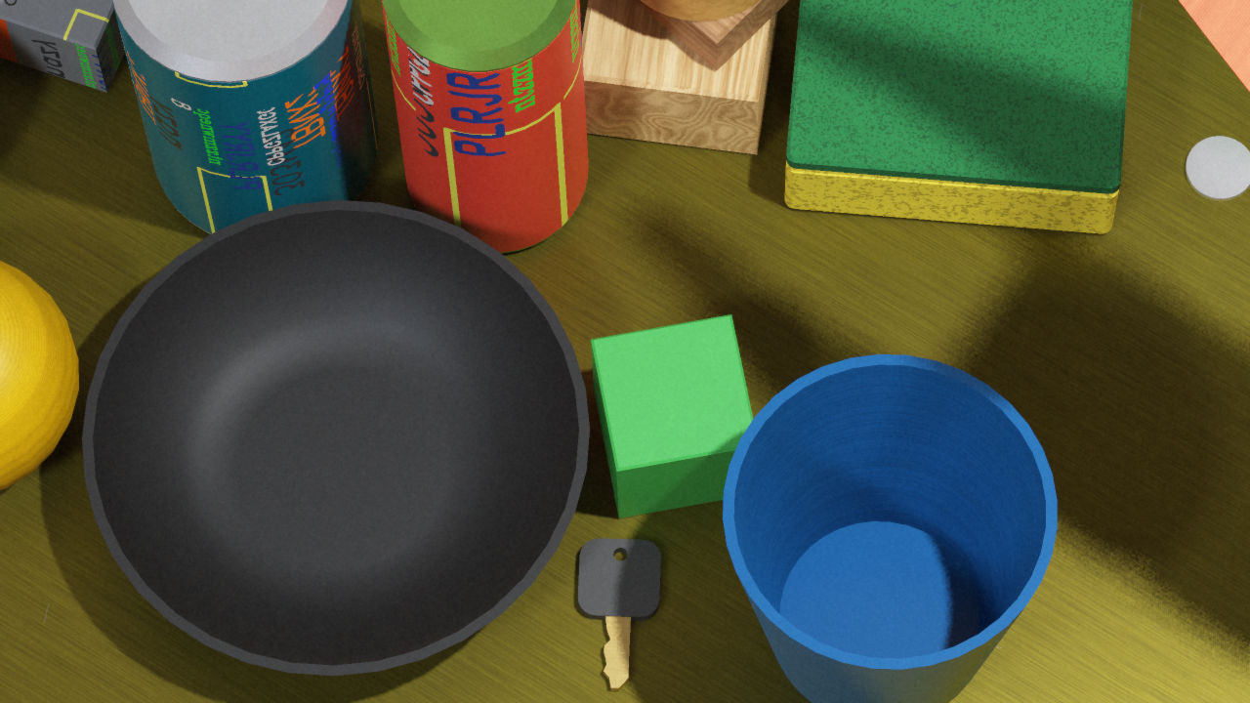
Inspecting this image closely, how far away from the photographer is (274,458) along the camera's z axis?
4.761 ft

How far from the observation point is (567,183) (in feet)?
4.76

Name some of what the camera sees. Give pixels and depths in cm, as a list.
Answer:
- can [491,113]: 138.2 cm
- key [619,595]: 143.5 cm

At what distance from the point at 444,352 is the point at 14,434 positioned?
0.424 ft

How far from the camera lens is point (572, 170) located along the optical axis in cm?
145.0

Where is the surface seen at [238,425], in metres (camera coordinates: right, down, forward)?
(-0.110, 0.021, 1.455)

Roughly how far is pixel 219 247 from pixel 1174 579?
0.937 ft

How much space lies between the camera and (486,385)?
1.45m

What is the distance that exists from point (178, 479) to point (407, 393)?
0.07 meters

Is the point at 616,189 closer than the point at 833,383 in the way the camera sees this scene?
No

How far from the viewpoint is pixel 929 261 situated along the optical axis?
1.48 meters

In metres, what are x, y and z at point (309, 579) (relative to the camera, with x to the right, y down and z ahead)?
(-0.089, 0.064, 1.438)

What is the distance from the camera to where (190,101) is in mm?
1386

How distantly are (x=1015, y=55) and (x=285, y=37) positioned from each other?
221 millimetres

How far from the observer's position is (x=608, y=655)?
1.43 meters

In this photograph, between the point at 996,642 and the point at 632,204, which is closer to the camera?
the point at 996,642

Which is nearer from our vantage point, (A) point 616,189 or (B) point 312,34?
(B) point 312,34

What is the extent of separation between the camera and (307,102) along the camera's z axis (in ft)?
4.58
